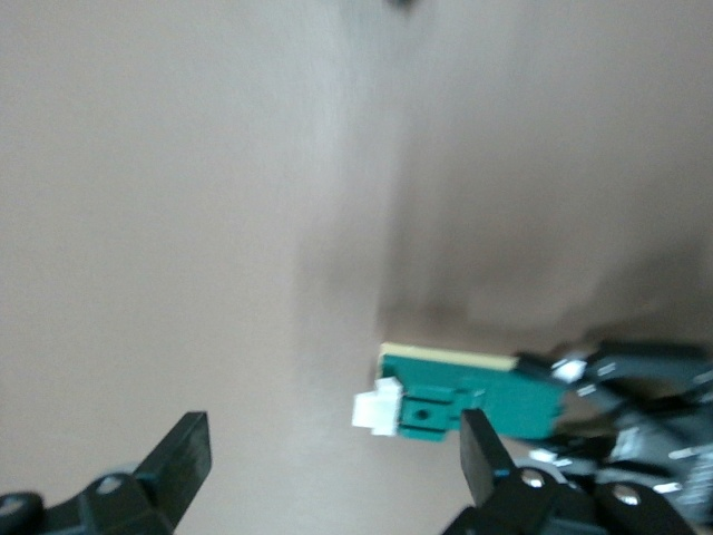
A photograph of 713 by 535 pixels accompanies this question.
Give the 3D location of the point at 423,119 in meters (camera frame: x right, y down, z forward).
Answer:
(0.039, -0.090, 0.259)

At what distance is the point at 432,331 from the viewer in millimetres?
300

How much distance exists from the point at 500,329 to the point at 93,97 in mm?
306

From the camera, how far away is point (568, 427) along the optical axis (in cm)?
31.4

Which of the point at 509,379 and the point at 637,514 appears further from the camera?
the point at 509,379

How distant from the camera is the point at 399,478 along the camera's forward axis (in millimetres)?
339

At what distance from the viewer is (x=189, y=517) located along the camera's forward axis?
14.54 inches

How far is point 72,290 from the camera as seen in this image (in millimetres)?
312

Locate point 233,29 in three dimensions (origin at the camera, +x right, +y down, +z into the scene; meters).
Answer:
(-0.074, -0.141, 0.252)

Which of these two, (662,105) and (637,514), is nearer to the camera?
(637,514)

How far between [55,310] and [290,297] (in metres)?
0.18

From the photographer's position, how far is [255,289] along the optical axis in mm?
300

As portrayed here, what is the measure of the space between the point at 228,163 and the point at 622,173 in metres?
0.24

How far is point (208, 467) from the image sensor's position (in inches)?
5.95

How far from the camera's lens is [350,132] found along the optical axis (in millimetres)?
264

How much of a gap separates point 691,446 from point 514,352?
0.11m

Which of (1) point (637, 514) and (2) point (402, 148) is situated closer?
(1) point (637, 514)
